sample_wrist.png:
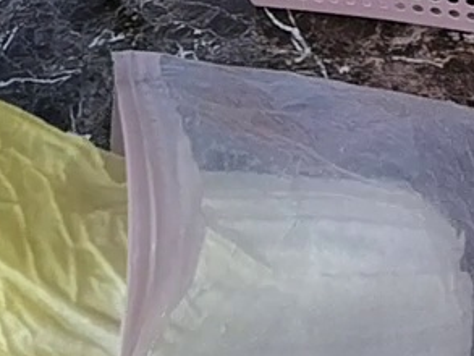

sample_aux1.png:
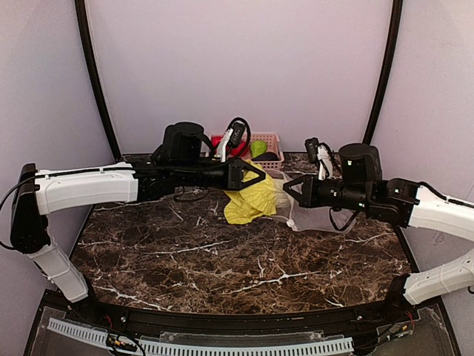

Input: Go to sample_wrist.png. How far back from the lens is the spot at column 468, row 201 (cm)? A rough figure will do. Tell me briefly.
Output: Roughly 33 cm.
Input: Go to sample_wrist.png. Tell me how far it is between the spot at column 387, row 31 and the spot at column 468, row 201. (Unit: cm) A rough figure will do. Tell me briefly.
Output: Around 17 cm.
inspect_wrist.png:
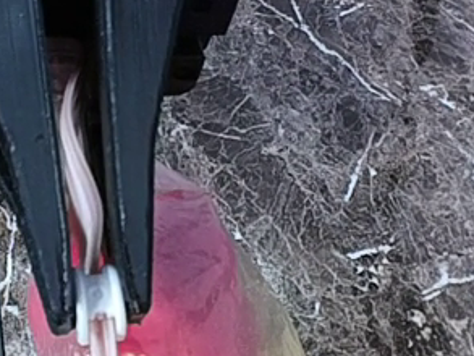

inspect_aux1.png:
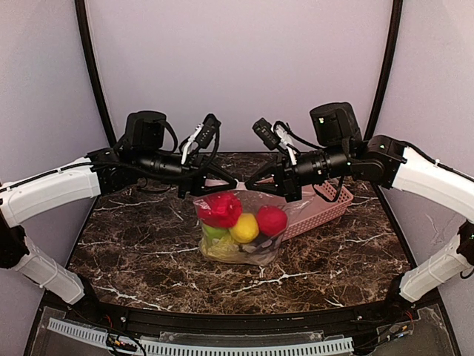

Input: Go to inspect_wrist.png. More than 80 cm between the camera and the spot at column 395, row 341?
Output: no
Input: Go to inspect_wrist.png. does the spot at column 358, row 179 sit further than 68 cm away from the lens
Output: no
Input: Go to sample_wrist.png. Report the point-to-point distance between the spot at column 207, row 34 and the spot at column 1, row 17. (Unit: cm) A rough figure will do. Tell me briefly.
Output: I'd say 34 cm.
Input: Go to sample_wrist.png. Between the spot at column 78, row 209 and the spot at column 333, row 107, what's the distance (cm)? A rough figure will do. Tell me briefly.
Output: Somewhere around 29 cm.
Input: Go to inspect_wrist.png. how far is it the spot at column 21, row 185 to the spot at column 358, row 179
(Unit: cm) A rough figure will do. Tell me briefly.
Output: I'd say 44 cm.
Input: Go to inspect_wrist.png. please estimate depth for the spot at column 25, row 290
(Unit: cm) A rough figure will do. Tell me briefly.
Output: It's about 46 cm away.
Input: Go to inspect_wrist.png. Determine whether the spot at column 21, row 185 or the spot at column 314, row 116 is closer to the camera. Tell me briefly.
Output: The spot at column 21, row 185, it seems.
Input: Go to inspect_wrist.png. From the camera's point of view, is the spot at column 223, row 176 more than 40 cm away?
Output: yes
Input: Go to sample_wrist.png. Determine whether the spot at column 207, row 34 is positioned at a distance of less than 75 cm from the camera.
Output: yes
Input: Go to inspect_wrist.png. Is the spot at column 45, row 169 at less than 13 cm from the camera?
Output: yes
